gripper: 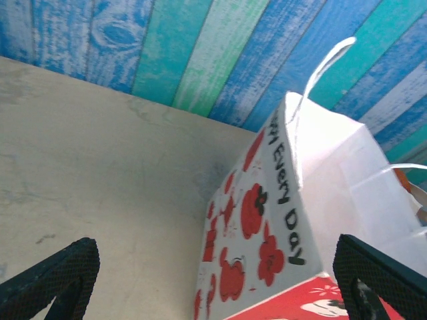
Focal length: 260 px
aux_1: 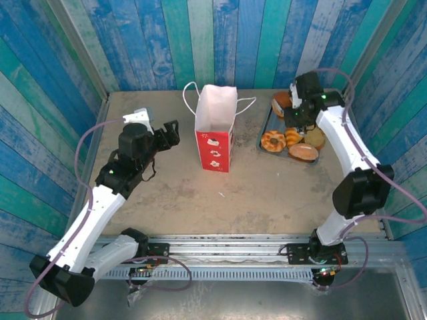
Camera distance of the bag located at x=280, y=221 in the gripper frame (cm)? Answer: 21.1
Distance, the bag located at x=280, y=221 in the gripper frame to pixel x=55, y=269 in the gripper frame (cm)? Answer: 17.1
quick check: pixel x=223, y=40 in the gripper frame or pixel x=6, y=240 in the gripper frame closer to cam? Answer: pixel x=6, y=240 in the gripper frame
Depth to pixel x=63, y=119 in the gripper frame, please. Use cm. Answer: 45.7
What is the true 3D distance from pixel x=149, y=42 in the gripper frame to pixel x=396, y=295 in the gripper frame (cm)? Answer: 54.3
